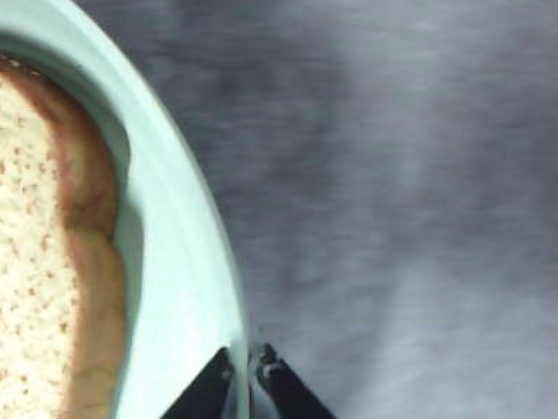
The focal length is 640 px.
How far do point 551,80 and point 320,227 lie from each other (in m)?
0.062

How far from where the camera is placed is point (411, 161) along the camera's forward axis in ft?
0.515

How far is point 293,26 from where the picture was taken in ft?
0.543

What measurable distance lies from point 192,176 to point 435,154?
0.061 metres

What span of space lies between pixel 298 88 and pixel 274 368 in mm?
78

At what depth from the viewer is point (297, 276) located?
16.8cm

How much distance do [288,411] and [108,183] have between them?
0.079 meters

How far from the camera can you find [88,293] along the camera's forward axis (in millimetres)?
148

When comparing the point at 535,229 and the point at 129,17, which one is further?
the point at 129,17

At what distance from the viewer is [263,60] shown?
0.169 meters

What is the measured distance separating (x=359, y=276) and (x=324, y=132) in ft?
0.123

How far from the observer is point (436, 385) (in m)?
0.157

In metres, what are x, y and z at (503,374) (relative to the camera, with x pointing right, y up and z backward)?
(0.052, -0.039, -0.152)

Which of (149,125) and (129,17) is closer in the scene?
(149,125)

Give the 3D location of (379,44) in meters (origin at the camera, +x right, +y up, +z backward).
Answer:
(0.024, 0.040, -0.158)

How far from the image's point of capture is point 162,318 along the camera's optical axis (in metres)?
0.155

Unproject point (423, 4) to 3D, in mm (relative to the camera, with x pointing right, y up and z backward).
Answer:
(34, 48, -154)

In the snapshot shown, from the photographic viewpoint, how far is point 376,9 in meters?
0.158

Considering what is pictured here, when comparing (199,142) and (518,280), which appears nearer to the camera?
(518,280)

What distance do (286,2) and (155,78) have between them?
0.042 meters

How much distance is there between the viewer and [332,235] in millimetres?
164
